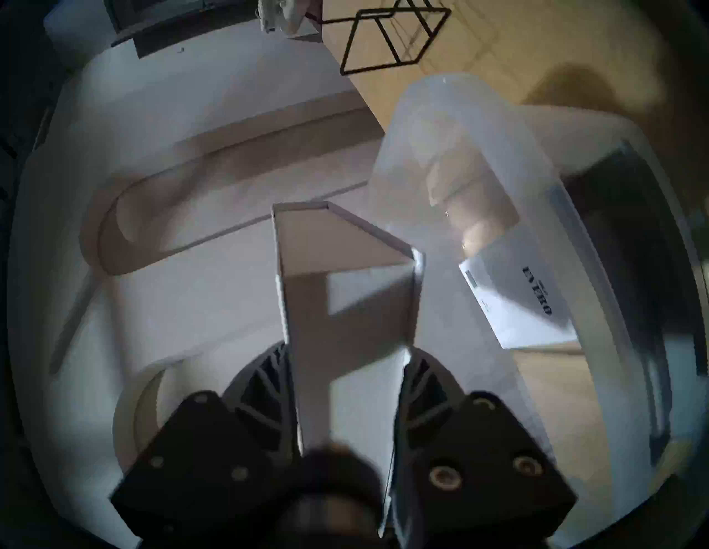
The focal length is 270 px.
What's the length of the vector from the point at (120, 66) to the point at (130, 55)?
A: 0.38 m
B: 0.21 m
B

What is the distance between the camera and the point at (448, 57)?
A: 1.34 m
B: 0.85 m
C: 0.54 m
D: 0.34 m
D

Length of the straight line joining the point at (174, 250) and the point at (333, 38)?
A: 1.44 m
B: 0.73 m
A

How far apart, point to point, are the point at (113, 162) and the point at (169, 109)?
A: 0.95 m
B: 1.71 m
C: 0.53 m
C

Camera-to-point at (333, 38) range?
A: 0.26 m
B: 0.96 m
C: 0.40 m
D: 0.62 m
D

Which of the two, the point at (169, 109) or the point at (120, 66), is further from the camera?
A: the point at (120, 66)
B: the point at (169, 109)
A

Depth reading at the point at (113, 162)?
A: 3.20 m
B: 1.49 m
B

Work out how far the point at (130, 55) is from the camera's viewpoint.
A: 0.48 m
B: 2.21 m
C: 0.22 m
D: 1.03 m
B

